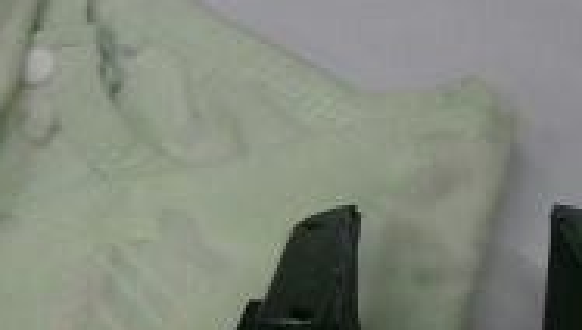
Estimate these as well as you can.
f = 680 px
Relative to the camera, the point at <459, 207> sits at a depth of 0.10 meters.
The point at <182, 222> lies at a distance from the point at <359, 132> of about 0.04 meters.
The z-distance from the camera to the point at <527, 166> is 0.12 meters.
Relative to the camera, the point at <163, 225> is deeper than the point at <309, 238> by 0.04 meters.
